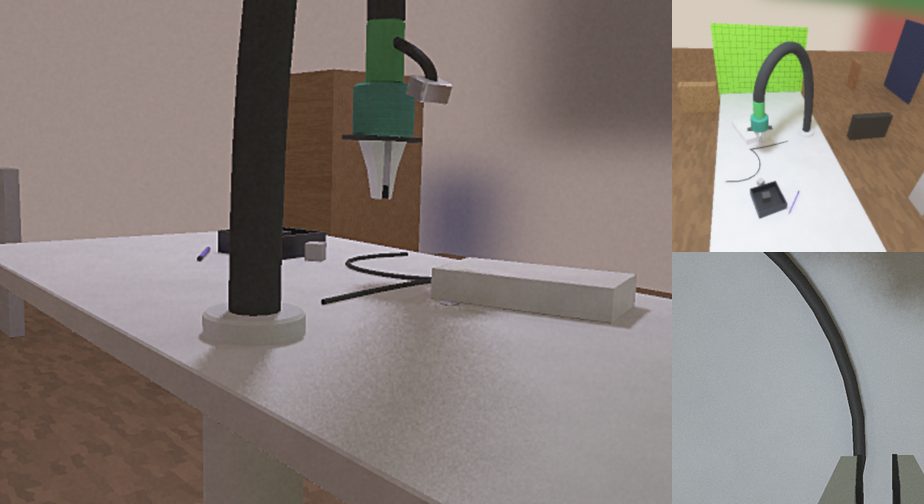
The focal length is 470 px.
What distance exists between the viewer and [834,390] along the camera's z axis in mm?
230

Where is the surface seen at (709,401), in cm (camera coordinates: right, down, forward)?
(-4.3, 1.2, 24.1)

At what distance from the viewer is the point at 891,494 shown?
9.73 inches

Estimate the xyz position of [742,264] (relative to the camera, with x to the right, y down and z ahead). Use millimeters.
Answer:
(-24, -50, 215)

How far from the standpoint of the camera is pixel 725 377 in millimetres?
235

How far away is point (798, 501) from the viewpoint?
25.5 cm

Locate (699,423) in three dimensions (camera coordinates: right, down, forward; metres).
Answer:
(-0.048, 0.022, 0.245)

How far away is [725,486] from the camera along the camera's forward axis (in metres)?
0.257

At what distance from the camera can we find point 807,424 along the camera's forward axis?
238mm

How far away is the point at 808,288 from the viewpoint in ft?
0.686

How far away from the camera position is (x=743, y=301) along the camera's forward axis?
8.69 inches

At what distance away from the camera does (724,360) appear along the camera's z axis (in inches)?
9.14
